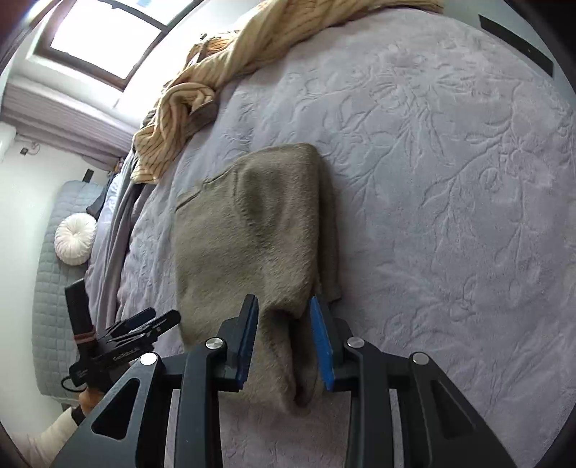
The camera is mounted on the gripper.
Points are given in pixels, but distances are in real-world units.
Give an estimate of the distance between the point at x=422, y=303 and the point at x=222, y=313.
The distance is about 18.7 cm.
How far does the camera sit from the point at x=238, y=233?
Looks like 22.8 cm.
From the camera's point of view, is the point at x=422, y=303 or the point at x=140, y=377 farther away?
That's the point at x=422, y=303.
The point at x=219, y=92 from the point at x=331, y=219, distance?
Roughly 44.4 cm in a straight line.
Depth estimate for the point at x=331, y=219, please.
The point at x=331, y=219 sits about 20.0 cm away.
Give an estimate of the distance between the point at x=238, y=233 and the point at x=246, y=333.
Close to 15.1 cm.
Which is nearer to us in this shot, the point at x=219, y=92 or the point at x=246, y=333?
That's the point at x=246, y=333.
